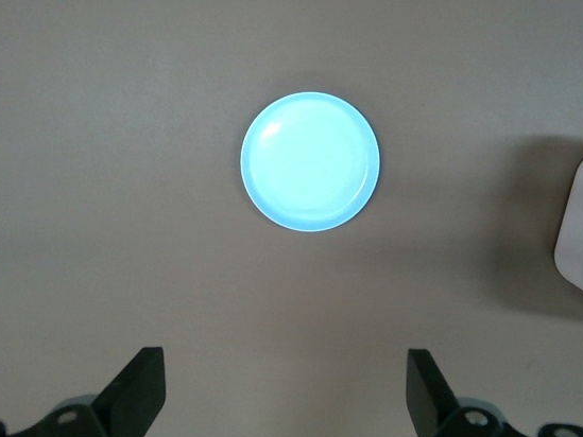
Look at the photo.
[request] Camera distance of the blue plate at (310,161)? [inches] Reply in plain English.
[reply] The z-distance from the camera to the blue plate at (310,161) is 22.2 inches.
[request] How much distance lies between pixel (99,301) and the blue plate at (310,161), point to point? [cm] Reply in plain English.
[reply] Going straight from pixel (99,301) to the blue plate at (310,161) covers 37.5 centimeters.
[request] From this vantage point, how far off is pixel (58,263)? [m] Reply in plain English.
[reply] Pixel (58,263) is at a depth of 0.614 meters.
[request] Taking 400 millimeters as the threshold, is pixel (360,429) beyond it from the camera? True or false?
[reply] true
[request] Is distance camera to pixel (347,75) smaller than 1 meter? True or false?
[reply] true
